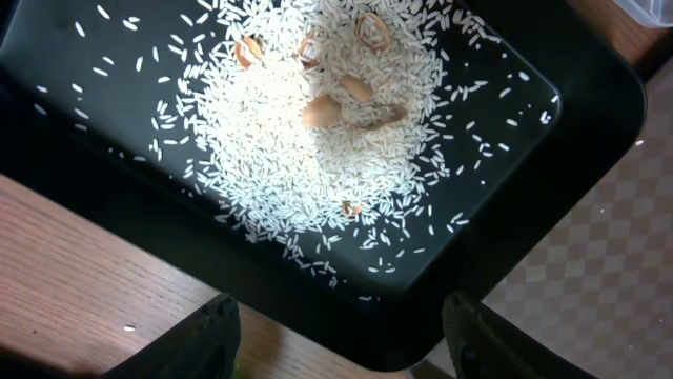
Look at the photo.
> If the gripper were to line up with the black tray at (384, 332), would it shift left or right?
Right
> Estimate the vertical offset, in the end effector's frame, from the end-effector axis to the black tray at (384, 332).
Down 3.8 inches
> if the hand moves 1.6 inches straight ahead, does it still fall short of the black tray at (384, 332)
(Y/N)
Y
